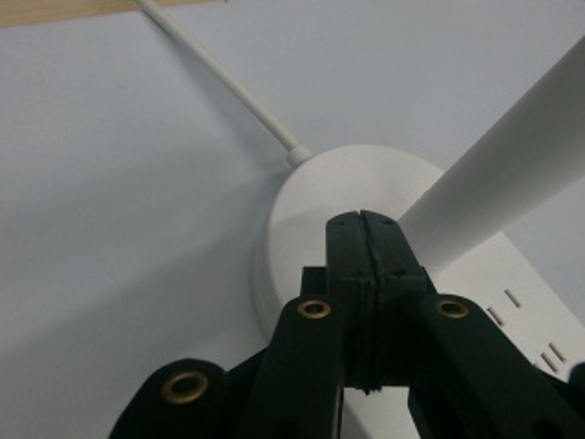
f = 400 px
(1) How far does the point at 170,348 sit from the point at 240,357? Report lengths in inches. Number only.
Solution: 0.9
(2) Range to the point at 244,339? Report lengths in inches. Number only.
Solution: 5.5
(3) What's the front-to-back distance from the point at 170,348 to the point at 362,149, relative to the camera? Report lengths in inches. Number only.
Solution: 1.0
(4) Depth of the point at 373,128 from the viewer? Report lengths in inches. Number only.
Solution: 8.3
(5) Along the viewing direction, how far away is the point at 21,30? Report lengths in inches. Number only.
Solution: 7.0
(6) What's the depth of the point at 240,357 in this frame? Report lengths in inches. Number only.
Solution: 5.4
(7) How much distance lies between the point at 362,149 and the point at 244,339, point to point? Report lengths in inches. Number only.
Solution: 3.4
